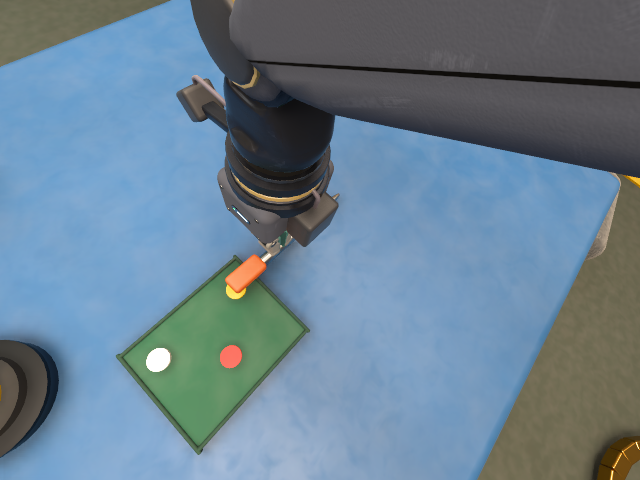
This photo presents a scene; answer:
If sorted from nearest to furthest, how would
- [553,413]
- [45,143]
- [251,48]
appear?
1. [251,48]
2. [45,143]
3. [553,413]

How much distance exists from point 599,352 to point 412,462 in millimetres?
1626

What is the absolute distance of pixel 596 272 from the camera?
1.44 metres

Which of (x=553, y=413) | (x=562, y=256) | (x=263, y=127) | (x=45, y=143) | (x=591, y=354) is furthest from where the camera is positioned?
(x=591, y=354)

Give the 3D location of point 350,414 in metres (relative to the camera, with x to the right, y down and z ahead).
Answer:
(0.033, 0.189, 0.290)

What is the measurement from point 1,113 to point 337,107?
52.5 cm

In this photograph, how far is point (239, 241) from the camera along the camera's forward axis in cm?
33.8

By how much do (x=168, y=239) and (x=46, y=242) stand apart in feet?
0.42

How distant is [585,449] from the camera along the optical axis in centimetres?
112.2

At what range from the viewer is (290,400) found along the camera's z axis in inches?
11.27

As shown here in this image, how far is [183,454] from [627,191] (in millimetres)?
2581

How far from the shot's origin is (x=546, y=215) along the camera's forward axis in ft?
1.40

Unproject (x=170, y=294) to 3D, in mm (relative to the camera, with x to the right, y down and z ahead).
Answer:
(-170, 62, 305)

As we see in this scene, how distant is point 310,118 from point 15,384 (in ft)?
1.11

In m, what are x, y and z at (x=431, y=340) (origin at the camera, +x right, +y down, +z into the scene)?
(0.138, 0.124, 0.331)

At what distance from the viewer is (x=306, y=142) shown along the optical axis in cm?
12.9

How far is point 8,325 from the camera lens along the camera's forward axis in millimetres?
272

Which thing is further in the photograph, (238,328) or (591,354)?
(591,354)

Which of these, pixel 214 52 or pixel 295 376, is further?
pixel 295 376

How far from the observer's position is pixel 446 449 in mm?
292

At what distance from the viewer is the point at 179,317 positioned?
291mm

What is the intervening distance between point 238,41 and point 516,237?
1.511 ft

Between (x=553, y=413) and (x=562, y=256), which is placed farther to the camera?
(x=553, y=413)
